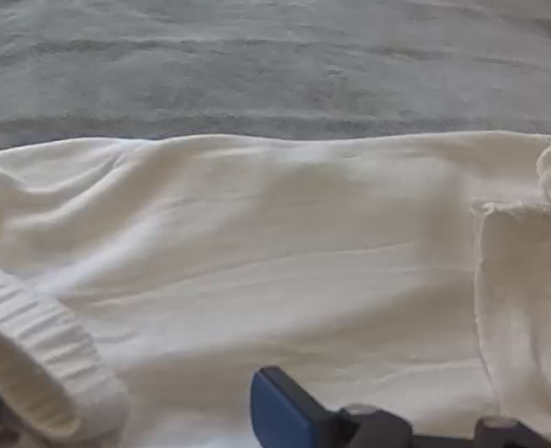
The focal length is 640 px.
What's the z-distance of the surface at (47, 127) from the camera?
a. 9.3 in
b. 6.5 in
a
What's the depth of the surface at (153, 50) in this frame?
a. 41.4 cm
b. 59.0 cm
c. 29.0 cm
c
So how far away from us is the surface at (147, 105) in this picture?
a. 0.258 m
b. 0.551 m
a
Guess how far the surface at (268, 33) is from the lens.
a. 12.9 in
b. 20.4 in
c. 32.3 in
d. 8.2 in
a
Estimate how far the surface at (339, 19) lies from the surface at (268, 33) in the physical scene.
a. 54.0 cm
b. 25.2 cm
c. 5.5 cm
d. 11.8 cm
c
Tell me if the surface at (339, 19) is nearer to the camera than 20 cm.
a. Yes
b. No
b
